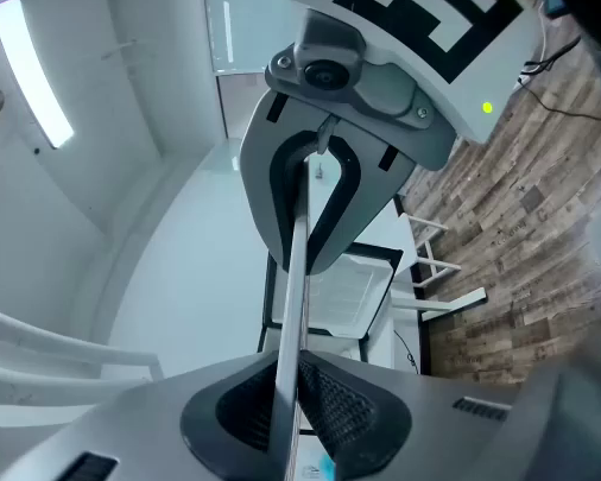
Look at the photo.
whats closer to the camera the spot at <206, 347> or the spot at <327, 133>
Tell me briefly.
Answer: The spot at <327, 133>.
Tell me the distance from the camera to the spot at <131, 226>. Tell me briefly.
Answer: Approximately 1543 millimeters.
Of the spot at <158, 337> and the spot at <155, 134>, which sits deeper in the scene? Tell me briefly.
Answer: Farther: the spot at <155, 134>
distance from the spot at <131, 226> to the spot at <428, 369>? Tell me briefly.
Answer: About 3065 millimeters apart.
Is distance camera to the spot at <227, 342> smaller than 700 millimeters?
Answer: No.
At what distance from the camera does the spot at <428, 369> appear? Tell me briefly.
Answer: Roughly 932 millimeters from the viewpoint.
